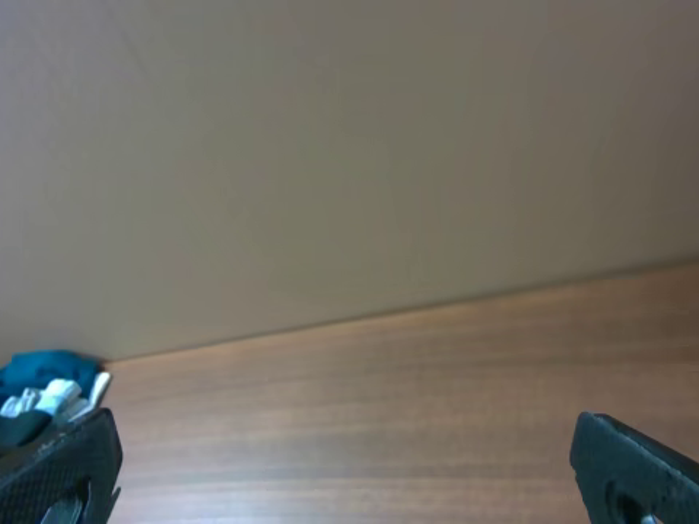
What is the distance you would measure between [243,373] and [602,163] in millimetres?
528

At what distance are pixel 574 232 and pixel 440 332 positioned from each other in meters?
0.197

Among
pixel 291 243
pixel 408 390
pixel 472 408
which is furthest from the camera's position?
pixel 291 243

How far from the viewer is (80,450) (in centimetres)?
8.1

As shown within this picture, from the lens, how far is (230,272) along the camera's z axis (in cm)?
64.5

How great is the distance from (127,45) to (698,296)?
2.042 feet

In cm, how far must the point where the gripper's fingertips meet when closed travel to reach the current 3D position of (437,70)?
38.9

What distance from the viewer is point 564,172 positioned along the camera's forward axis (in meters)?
0.468

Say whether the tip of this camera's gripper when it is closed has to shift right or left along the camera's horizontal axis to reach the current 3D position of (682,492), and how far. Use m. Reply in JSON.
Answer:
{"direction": "right", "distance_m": 0.046}

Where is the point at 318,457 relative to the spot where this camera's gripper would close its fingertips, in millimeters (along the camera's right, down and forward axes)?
(-36, 182, 428)

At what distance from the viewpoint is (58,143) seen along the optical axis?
0.534 metres

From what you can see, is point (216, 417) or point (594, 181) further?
point (216, 417)

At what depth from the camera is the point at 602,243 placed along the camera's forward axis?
52.3 cm

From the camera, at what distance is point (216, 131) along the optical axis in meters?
0.494

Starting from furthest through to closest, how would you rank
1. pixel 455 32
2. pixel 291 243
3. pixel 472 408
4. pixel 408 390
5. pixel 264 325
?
1. pixel 264 325
2. pixel 291 243
3. pixel 408 390
4. pixel 472 408
5. pixel 455 32

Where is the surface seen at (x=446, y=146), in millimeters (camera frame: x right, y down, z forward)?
(96, -115, 467)

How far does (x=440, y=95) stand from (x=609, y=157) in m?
0.177

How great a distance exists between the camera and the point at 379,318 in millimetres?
660

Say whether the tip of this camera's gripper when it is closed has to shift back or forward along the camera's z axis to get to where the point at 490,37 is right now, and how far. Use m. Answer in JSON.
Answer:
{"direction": "forward", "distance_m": 0.295}

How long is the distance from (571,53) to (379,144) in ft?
0.615

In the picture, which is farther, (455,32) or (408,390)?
(408,390)

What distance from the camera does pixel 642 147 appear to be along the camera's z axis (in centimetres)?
43.7

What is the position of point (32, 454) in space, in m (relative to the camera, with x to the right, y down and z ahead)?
(-0.048, 0.029, 0.071)

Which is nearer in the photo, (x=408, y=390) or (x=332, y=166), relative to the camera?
(x=332, y=166)

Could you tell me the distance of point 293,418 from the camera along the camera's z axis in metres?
0.582

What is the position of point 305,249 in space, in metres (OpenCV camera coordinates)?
(-0.055, -0.015, 0.594)

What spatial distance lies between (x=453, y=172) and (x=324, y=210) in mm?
153
